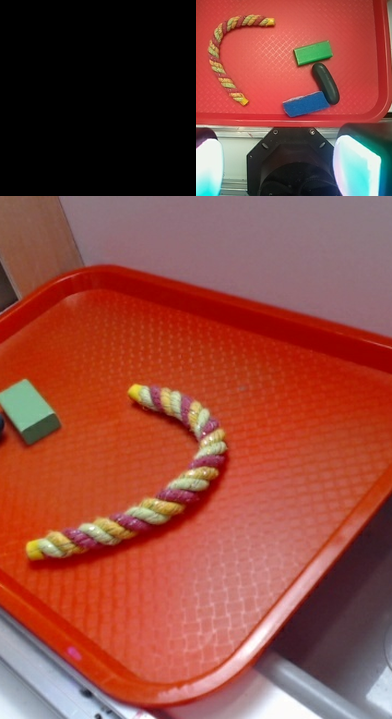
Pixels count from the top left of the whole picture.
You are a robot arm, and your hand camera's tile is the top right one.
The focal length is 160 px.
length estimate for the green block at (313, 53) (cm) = 6.2
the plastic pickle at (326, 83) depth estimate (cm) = 25.2
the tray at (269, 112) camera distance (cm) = 27.7
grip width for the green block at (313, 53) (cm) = 2.9
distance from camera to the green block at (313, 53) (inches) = 10.7
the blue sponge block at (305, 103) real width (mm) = 29
